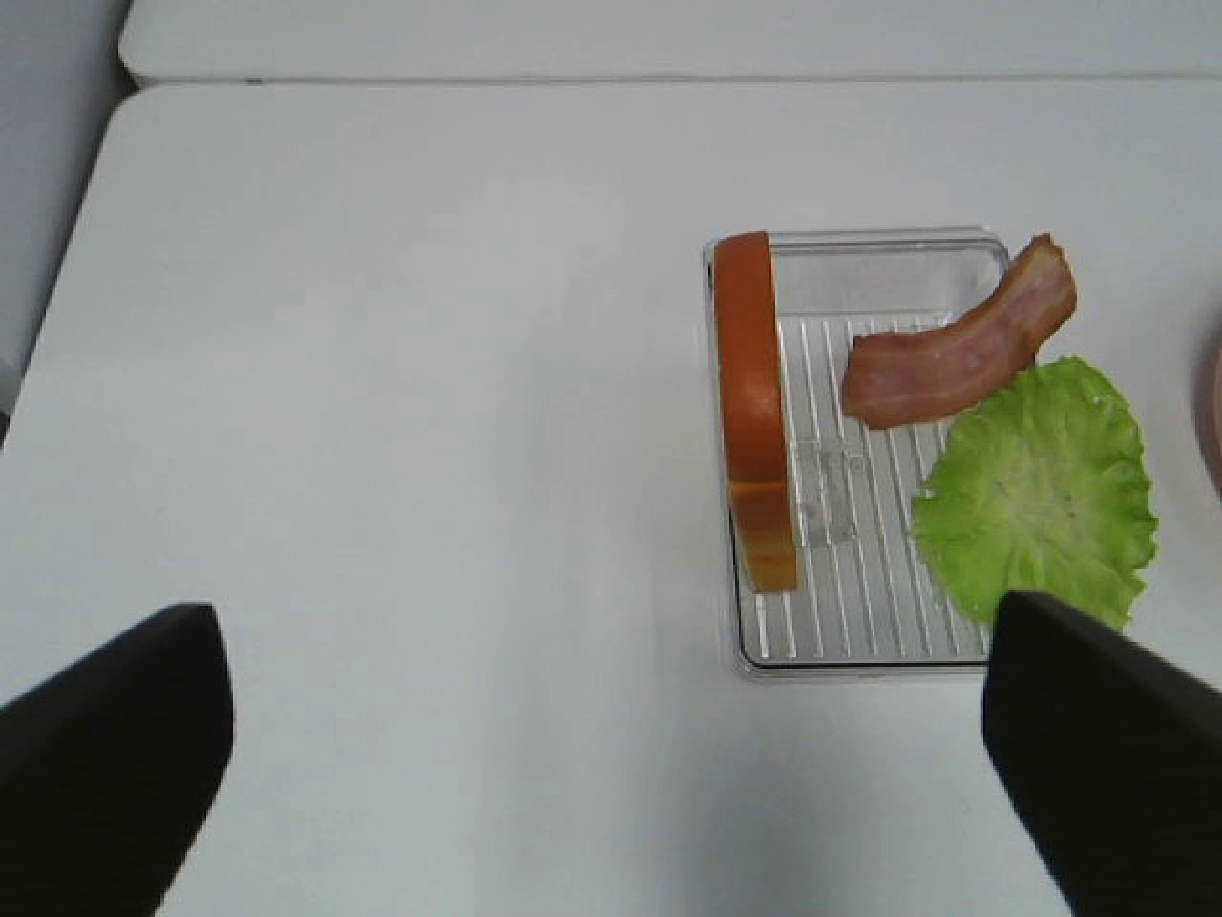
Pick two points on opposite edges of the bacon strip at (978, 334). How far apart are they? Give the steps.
Real size ≈ 11.0 cm
Endpoints: (844, 410), (1074, 281)
Size in the image = √((1074 - 844)² + (410 - 281)²) = 264 px
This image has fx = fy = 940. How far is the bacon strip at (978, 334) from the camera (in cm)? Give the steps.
Distance = focal length · real size / size in the image = 940 · 11.0 / 264 = 39.2 cm
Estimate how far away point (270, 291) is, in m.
0.47
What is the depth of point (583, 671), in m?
0.38
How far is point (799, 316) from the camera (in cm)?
46.1
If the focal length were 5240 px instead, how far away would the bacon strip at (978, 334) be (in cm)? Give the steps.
Distance = focal length · real size / size in the image = 5240 · 11.0 / 264 = 218.3 cm
